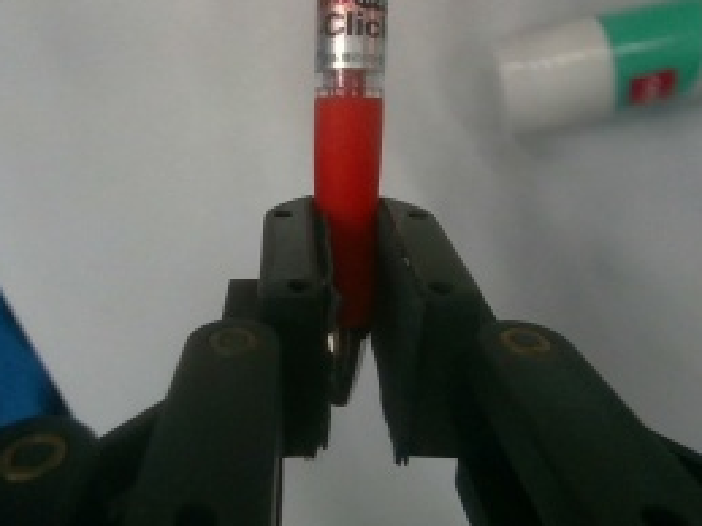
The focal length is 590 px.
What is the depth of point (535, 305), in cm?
17.0
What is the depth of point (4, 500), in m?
0.05
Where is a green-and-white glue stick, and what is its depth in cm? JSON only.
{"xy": [687, 47], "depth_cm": 13.4}
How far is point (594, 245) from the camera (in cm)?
16.5
